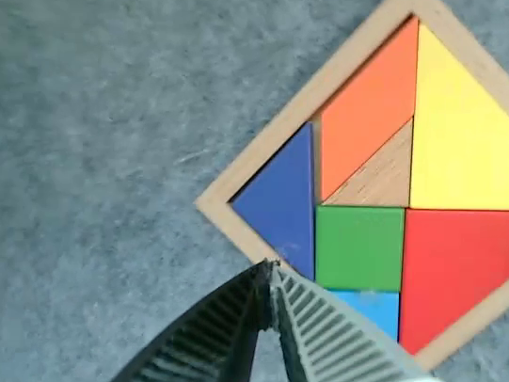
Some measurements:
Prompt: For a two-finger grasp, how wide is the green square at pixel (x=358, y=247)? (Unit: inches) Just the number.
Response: 1.4

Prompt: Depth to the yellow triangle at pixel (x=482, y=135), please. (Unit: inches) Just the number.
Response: 6.3

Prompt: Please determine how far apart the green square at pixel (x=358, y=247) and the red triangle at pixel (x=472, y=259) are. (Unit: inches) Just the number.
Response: 1.8

